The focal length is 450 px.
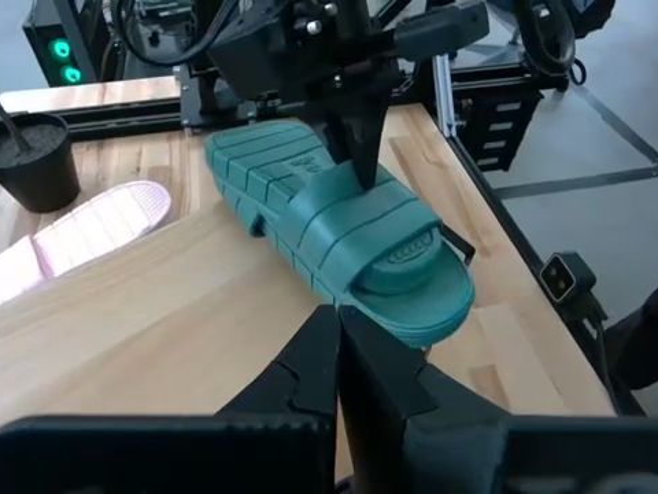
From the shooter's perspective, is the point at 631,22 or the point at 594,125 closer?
the point at 594,125

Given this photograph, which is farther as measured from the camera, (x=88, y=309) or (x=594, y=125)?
(x=594, y=125)

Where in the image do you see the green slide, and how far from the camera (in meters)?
[335, 227], 0.305 meters

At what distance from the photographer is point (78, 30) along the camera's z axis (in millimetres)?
1709

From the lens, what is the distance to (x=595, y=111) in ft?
7.977

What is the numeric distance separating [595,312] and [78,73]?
88.51 inches

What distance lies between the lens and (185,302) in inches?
13.85

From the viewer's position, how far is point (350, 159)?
328 millimetres

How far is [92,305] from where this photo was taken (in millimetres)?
346

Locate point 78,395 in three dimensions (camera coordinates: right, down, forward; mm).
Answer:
(-176, 104, 299)

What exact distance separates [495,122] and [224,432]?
0.939 meters

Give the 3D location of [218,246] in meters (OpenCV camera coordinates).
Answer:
(-0.099, -0.001, 0.391)

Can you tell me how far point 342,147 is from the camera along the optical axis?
324 mm

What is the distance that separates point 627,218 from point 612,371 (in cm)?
170.5

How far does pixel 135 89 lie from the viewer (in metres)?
0.815

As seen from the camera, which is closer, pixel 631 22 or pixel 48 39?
pixel 48 39

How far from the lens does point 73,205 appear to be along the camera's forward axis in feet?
2.017

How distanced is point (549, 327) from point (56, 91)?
904 mm
